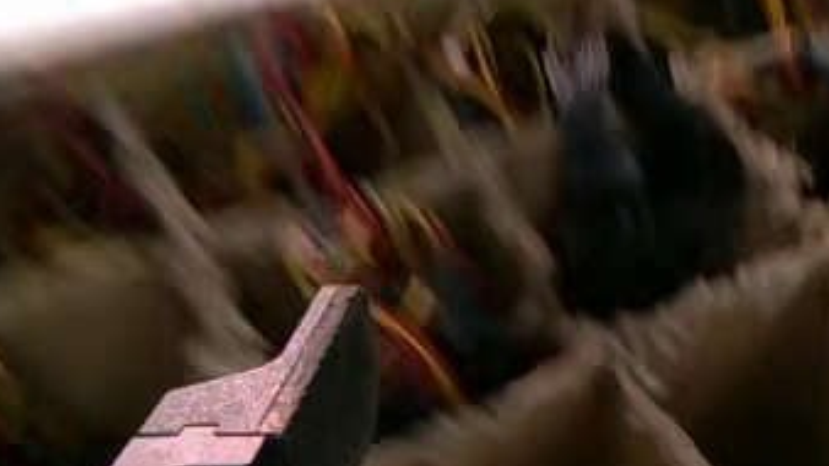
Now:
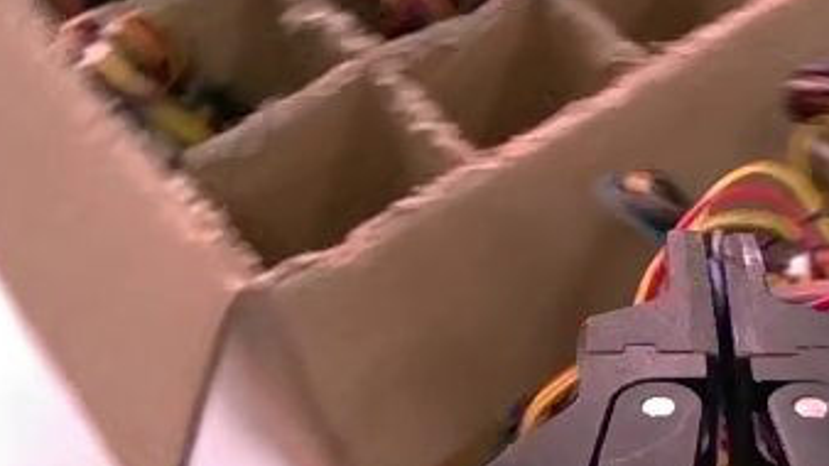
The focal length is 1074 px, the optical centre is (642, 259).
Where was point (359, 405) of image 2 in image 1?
out of view
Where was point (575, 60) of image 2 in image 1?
out of view
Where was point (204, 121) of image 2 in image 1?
out of view
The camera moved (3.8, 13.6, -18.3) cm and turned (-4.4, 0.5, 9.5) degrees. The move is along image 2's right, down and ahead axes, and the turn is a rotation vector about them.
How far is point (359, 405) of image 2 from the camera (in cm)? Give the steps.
In image 1: out of view, so can't triangulate
Estimated depth ≈ 42.8 cm
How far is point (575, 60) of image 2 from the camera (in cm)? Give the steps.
In image 1: out of view, so can't triangulate
Estimated depth ≈ 49.8 cm
